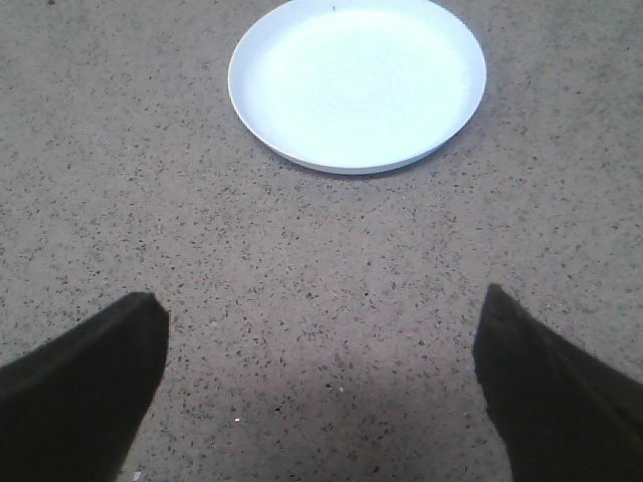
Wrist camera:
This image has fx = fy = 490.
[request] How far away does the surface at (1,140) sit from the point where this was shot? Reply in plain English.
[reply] The camera is separated from the surface at (1,140) by 36.5 cm.
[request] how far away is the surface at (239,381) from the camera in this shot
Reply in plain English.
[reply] From the look of it, the surface at (239,381) is 26.3 cm from the camera.
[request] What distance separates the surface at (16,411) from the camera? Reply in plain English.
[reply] From the viewpoint of this photo, the surface at (16,411) is 6.9 cm away.
